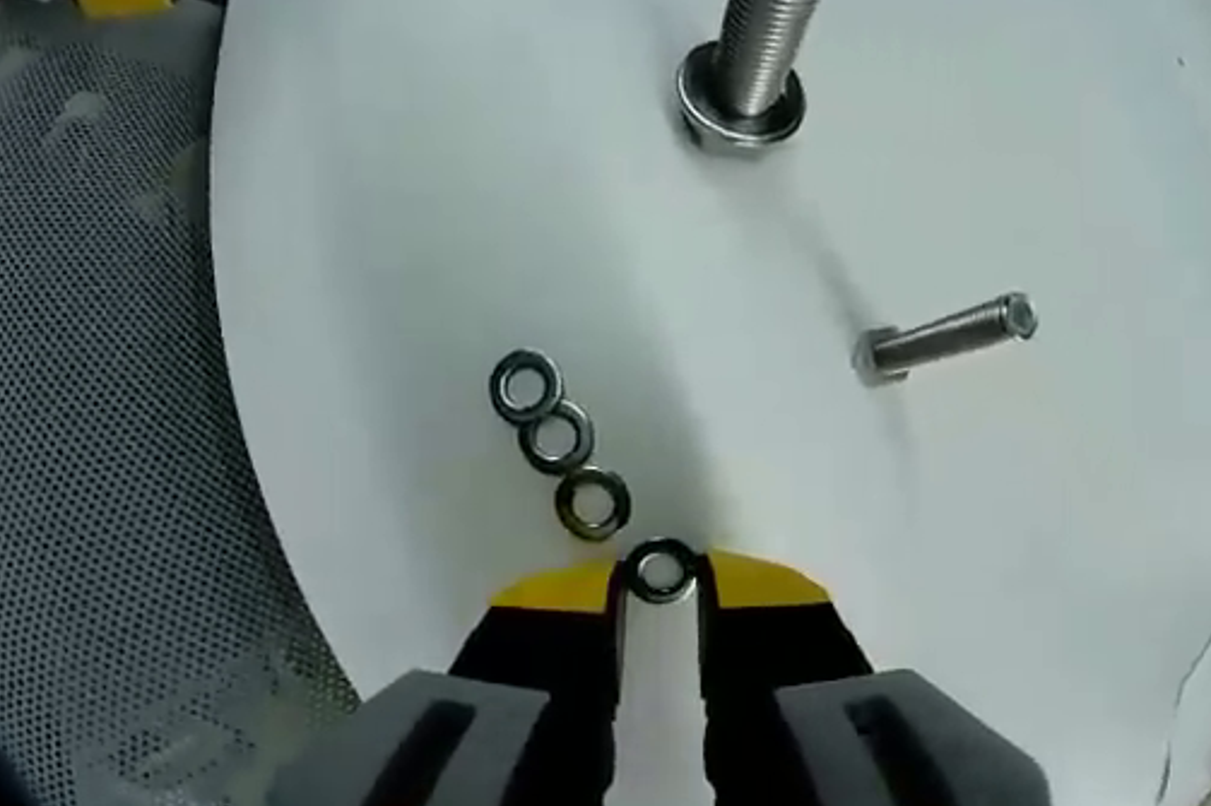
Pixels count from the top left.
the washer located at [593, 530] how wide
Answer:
~1.9 cm.
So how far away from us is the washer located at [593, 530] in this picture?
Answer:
~12.4 cm.
